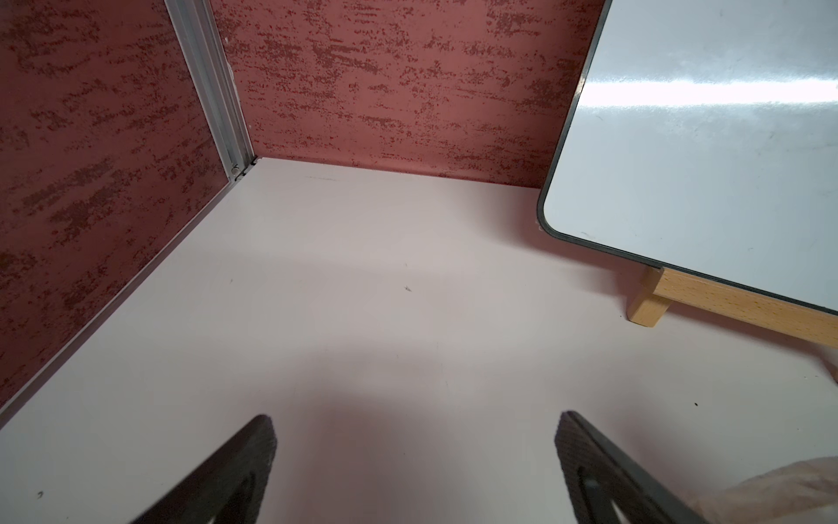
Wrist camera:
The arm's lateral step to align the jaws with the wooden stand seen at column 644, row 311 is 196 mm right.
Along the gripper's pointing direction, the wooden stand lies ahead of the fingertips by 144 mm.
